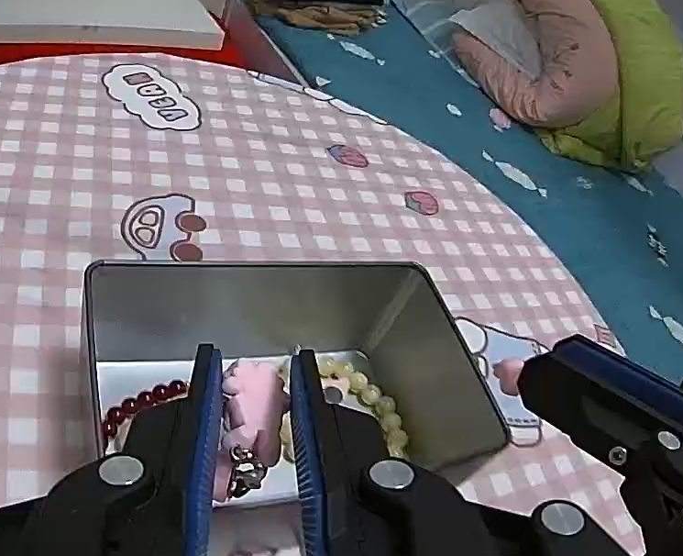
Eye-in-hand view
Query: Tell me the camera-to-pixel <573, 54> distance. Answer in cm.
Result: Depth: 126.8 cm.
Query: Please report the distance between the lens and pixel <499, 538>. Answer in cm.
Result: It's about 7.7 cm away.
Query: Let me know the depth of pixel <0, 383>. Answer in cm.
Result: That's 20.2 cm.
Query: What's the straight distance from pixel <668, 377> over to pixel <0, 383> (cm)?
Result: They're about 101.3 cm apart.
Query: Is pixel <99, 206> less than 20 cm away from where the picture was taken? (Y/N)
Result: N
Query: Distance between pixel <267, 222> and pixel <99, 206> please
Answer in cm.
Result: Just about 10.1 cm.
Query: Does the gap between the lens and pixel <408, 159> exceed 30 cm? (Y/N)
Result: Y
